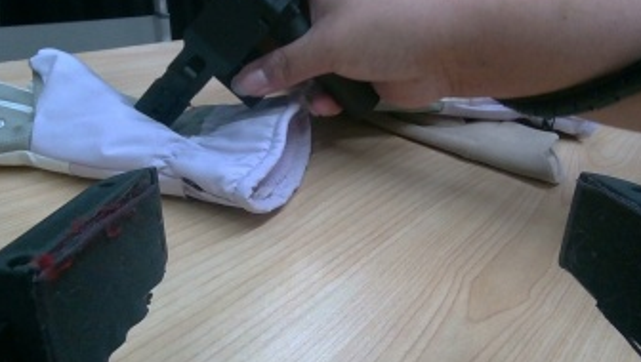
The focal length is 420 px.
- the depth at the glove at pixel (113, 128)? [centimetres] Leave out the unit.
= 23.0
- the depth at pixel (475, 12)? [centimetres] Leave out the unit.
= 20.4
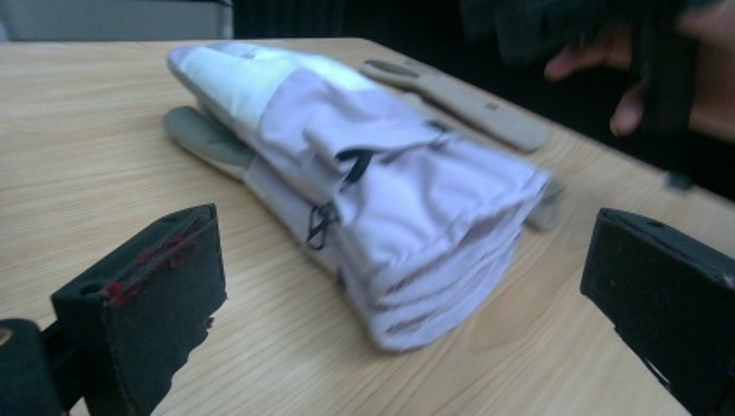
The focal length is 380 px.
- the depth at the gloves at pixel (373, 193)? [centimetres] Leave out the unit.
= 15.6
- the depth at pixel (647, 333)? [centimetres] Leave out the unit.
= 7.4
